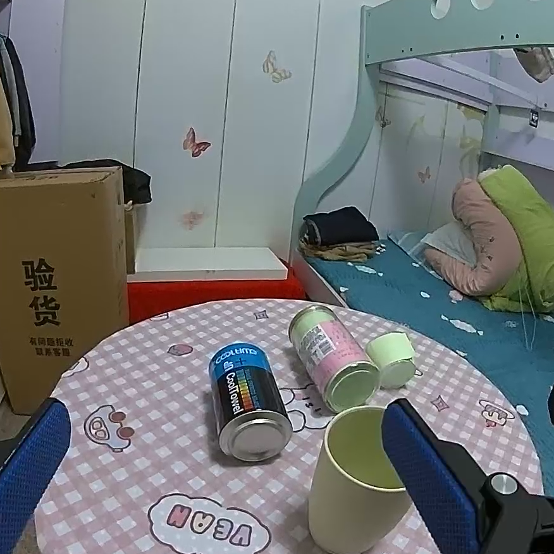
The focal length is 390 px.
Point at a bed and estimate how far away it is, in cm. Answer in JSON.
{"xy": [508, 337], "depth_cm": 112.4}
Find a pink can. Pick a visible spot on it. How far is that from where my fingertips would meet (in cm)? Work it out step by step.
Where the fingertips would meet: at (222, 395), depth ≈ 13.1 cm
Pink can: at (331, 365), depth ≈ 39.3 cm
Ahead = object depth - fingertip depth = 39.3 - 13.1 = 26.2 cm
Right of the fingertips ≈ 11.3 cm
Down from the fingertips ≈ 4.1 cm
Distance = sqrt(ahead^2 + right^2 + down^2) = sqrt(26.2^2 + 11.3^2 + 4.1^2) = 28.8 cm
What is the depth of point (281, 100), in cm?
164.4
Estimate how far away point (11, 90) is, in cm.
120.5
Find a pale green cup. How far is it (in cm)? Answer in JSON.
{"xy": [353, 482], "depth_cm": 20.1}
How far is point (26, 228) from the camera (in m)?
1.014
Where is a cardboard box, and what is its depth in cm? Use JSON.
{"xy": [52, 280], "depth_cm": 109.8}
